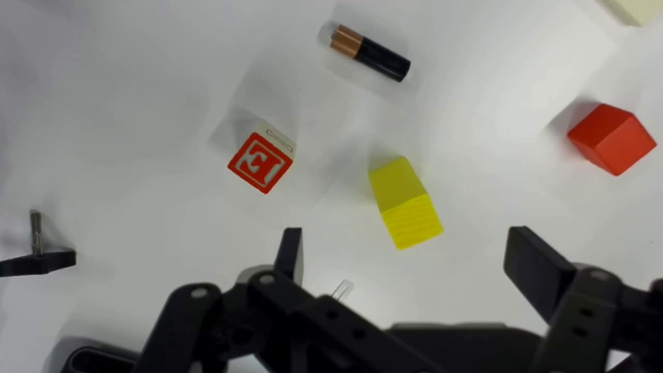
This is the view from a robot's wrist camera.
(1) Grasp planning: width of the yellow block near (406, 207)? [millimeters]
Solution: 26 mm
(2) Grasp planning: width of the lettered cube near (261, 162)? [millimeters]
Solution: 29 mm
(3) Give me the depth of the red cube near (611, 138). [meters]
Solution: 0.224 m
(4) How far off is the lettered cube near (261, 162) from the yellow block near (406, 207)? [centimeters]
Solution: 8.6 cm
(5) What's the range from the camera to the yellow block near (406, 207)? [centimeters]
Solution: 20.0 cm
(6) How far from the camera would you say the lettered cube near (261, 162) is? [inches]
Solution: 8.6 in
